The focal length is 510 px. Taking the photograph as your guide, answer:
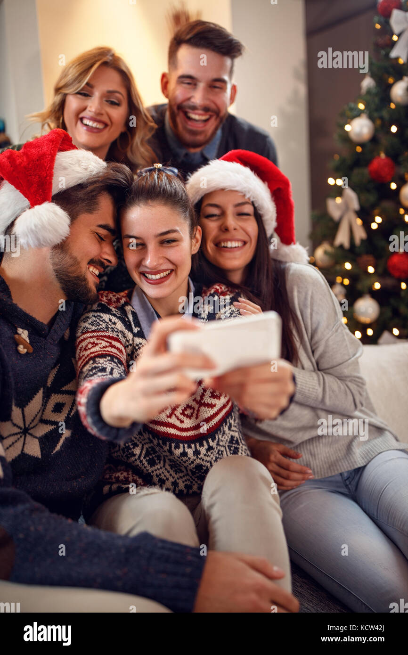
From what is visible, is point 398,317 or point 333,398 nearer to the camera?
point 333,398

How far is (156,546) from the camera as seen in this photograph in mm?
910

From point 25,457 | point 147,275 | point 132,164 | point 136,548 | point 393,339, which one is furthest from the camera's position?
point 393,339

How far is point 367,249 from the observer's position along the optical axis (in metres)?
2.91

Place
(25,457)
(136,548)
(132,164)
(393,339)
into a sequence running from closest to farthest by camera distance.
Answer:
(136,548) < (25,457) < (132,164) < (393,339)

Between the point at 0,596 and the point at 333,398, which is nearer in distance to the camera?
the point at 0,596

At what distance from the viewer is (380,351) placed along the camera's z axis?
203cm

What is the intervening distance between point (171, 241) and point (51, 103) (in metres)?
0.99

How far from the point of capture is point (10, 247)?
122 cm

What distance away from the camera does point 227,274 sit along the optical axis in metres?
1.62

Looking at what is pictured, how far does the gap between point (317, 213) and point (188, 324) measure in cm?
257

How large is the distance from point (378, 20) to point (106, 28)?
1.53 meters

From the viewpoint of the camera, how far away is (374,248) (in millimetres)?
2918

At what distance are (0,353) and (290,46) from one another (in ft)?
11.0

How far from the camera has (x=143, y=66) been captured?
3.11 metres

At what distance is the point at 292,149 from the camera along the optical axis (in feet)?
12.0

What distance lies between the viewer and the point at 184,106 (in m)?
2.17

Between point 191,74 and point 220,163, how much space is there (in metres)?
0.78

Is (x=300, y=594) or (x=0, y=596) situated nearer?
(x=0, y=596)

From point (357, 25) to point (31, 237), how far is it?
3.20 meters

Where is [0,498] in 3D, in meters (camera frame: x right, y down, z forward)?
(-0.37, 0.31, 0.93)

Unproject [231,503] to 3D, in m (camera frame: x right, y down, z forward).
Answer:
(0.06, 0.36, 1.05)

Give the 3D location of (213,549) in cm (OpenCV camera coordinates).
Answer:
(2, 45, 104)
